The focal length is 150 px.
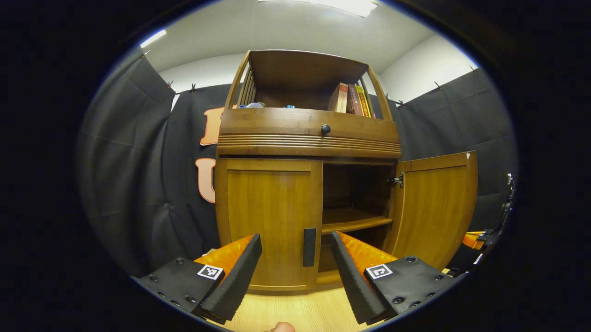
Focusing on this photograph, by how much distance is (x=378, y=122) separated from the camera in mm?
403

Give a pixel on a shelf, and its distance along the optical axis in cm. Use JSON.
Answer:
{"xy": [355, 221], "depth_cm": 43.9}

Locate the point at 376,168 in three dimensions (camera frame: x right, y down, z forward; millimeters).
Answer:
(335, 4, 539)

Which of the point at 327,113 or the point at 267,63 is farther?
the point at 267,63

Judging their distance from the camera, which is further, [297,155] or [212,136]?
[212,136]

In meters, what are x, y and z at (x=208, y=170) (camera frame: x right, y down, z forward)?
(-0.544, 0.022, 0.815)

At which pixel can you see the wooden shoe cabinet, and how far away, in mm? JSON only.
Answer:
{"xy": [307, 138], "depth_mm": 369}

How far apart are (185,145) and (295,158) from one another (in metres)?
0.89

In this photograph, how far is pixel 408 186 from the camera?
1.159 feet

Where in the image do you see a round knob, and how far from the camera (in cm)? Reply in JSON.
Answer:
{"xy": [325, 129], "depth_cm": 36.2}

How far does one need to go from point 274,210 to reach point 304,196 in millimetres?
86

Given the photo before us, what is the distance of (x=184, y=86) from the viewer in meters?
0.88

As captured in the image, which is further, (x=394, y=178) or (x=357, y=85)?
(x=357, y=85)

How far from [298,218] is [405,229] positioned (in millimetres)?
348

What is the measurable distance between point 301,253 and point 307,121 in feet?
1.36

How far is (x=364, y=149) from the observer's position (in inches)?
15.28

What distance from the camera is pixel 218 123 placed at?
0.86 metres

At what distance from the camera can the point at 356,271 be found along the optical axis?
0.07m

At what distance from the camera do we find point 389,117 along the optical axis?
0.42 meters

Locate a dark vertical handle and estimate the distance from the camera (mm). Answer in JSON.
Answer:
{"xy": [309, 246], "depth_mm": 319}

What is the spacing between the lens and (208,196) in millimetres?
807
